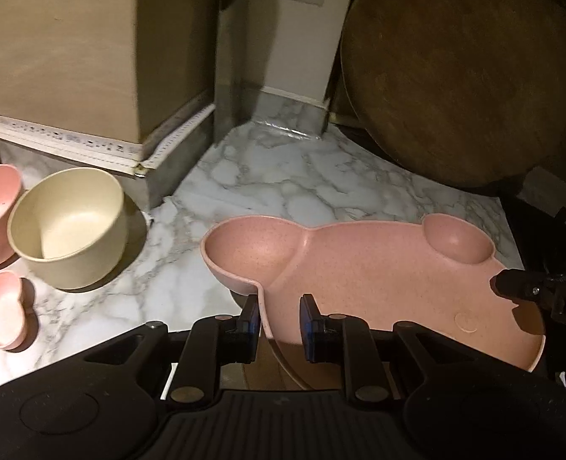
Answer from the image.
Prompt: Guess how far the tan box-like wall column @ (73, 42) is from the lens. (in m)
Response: 0.195 m

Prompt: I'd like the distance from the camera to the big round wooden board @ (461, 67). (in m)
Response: 0.323 m

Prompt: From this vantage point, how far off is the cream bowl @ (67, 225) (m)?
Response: 0.272 m

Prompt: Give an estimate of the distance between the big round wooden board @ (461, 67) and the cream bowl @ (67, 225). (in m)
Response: 0.502 m

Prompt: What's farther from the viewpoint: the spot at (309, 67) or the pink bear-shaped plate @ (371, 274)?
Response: the spot at (309, 67)

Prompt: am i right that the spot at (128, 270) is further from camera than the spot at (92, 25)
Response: yes

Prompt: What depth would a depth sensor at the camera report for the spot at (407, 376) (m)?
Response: 0.075 m

